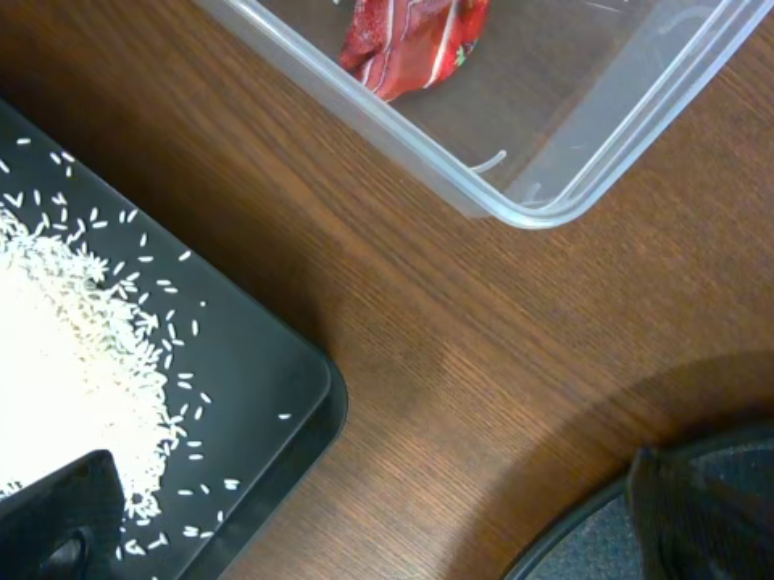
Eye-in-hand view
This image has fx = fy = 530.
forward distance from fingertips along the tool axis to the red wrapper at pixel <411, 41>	7 in
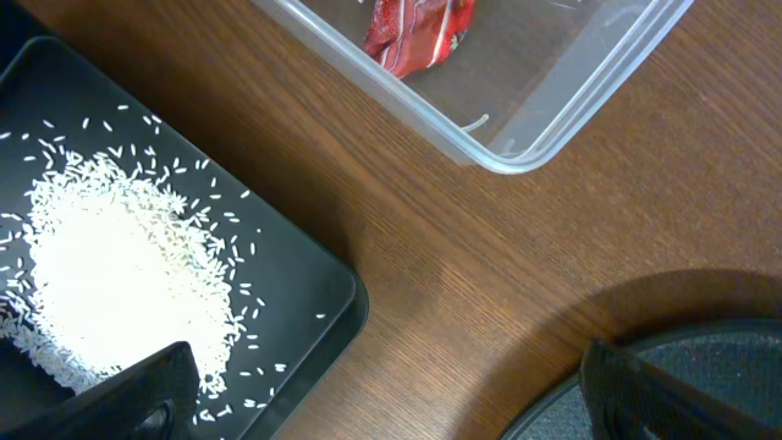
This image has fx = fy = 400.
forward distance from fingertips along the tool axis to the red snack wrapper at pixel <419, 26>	7 in
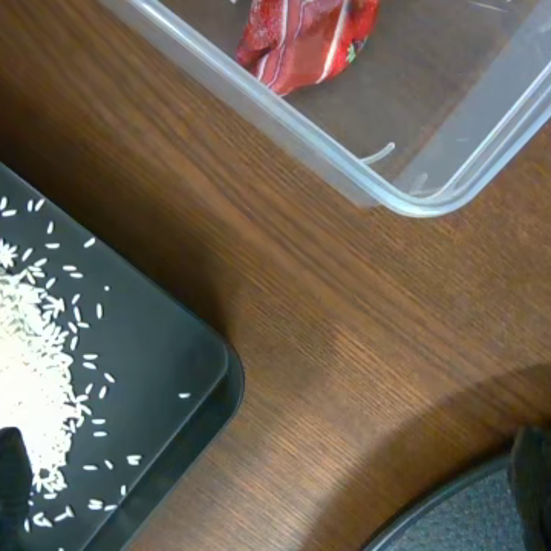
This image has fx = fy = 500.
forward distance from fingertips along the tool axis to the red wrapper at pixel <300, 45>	7 in
